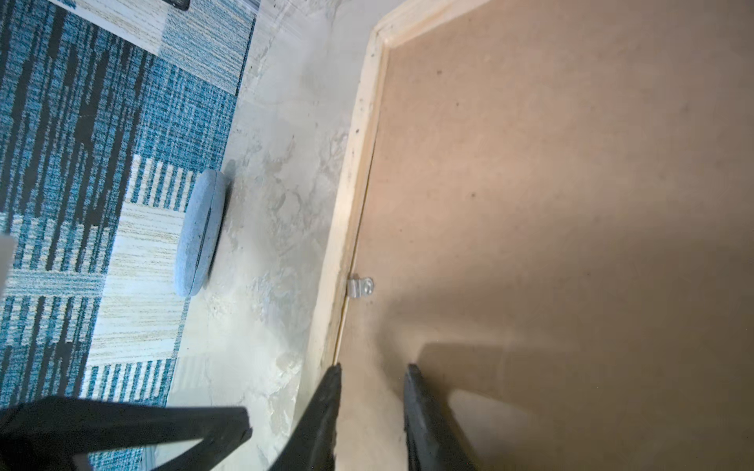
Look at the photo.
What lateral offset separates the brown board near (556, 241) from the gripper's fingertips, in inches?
2.1 inches to the right, approximately.
